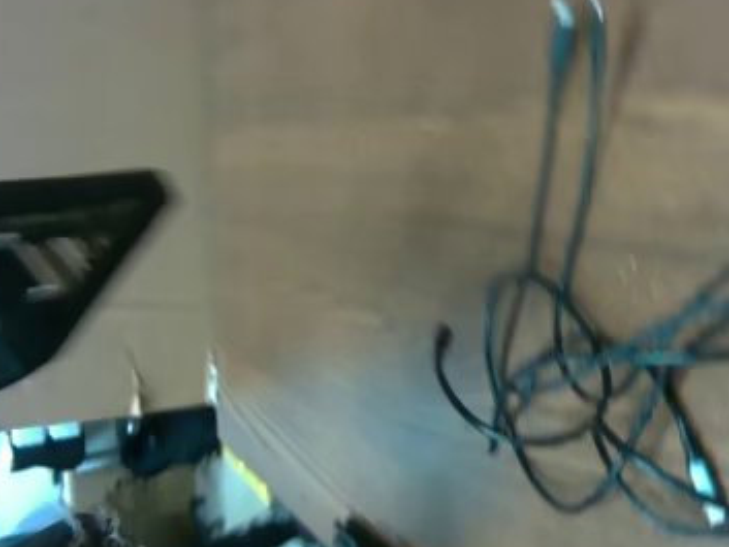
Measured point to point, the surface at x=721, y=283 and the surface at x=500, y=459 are 8.1 in apart.
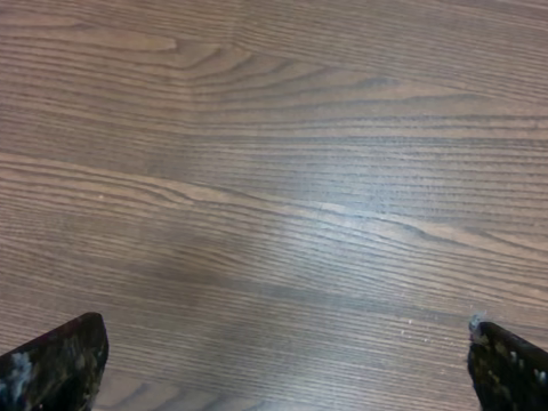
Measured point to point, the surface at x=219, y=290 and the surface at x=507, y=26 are 13.7 in apart.
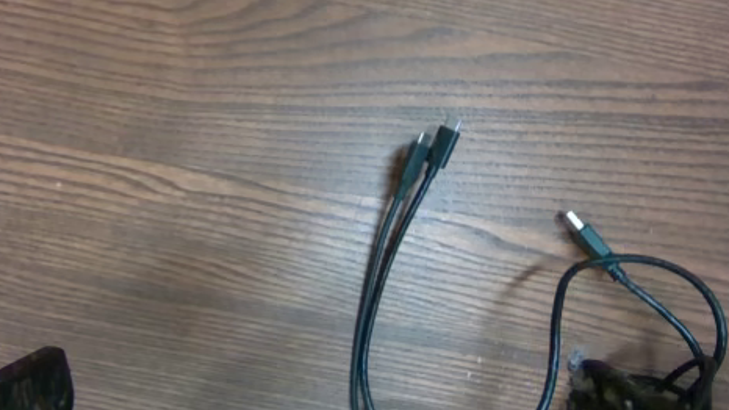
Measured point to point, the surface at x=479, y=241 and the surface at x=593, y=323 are 3.4 in apart.
